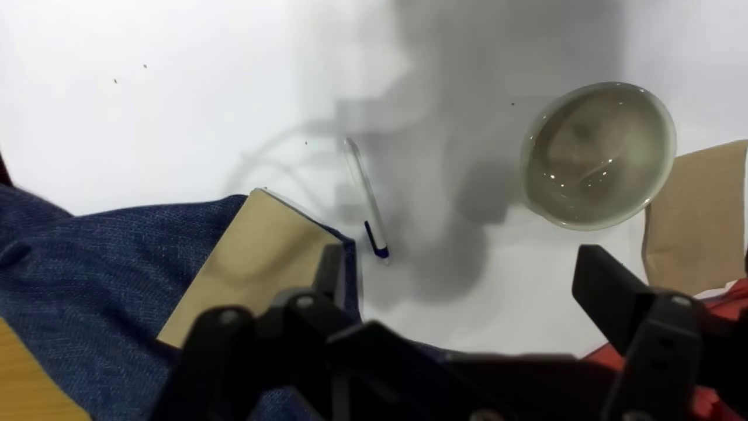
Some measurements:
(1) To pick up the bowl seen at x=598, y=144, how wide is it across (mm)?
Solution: About 131 millimetres.
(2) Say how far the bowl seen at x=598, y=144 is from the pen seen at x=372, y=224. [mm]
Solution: About 232 millimetres.
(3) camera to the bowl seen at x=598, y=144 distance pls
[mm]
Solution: About 409 millimetres.
